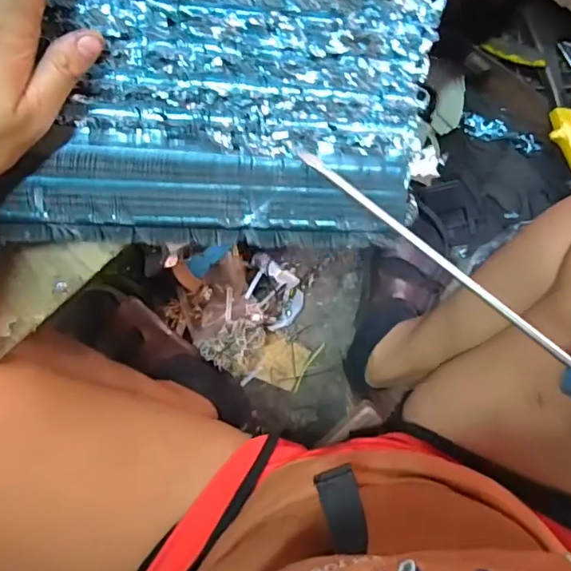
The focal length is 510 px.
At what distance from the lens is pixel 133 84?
286 millimetres

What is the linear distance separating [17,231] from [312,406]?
20.29 inches

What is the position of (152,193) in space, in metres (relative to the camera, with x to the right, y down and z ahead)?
(-0.077, -0.057, 0.302)

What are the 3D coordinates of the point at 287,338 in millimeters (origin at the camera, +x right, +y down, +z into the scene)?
(7, 62, 708)

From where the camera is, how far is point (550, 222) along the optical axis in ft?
1.202

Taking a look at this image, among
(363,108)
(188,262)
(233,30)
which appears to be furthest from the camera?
(188,262)

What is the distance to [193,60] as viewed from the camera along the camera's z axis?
28.3 centimetres

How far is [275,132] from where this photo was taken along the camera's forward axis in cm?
30.2

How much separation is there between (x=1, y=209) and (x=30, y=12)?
0.113 metres

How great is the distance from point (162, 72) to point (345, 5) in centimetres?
11.3

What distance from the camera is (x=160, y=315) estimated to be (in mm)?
698

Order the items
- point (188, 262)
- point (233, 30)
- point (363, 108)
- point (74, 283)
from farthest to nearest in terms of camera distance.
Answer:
point (188, 262) > point (74, 283) > point (363, 108) > point (233, 30)

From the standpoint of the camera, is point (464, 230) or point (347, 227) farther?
point (464, 230)

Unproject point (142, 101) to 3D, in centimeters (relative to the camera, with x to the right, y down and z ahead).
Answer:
(-8.2, -10.9, 28.9)

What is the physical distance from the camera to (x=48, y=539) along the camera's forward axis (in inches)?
16.50

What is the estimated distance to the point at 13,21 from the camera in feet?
0.789

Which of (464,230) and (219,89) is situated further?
(464,230)

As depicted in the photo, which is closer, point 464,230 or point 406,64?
point 406,64

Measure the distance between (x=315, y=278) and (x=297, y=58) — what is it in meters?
0.418

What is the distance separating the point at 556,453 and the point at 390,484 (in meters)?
0.121

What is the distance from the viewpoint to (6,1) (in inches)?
9.36

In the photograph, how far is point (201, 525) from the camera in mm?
406
